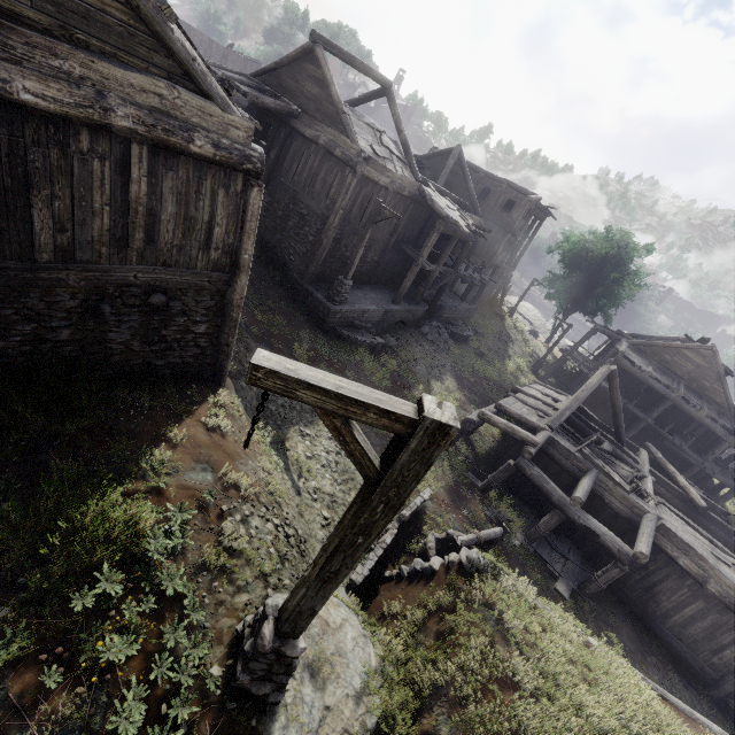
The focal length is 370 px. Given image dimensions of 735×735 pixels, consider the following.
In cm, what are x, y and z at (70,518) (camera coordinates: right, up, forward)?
(-399, -203, 493)

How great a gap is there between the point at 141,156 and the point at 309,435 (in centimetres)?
856

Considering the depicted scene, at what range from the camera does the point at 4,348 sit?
6.04m

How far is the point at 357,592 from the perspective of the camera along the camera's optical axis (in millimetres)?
8578

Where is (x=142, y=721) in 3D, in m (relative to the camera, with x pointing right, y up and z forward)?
(-2.50, -3.94, 4.09)

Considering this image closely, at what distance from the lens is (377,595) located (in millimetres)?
9000

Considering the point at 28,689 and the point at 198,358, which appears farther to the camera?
the point at 198,358

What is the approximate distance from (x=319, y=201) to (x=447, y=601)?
15.6 metres

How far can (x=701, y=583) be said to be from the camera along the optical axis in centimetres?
1277

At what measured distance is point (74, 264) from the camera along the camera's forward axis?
593 centimetres

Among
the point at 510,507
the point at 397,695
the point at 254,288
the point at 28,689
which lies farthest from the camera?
the point at 254,288

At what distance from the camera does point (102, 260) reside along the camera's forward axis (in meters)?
6.18

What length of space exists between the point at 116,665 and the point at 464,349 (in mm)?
23682

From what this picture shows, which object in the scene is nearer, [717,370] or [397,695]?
[397,695]

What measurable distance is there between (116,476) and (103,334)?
2.76m

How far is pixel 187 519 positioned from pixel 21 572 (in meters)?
2.01

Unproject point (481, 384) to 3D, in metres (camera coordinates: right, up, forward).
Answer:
(7.29, -1.06, 23.44)

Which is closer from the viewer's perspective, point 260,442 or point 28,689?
point 28,689

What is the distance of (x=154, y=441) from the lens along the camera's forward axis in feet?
22.7

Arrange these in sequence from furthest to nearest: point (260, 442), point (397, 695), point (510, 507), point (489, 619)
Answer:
point (510, 507)
point (260, 442)
point (489, 619)
point (397, 695)

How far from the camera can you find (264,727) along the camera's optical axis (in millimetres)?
4586

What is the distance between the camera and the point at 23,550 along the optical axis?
4605mm

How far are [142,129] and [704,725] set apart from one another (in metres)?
15.0
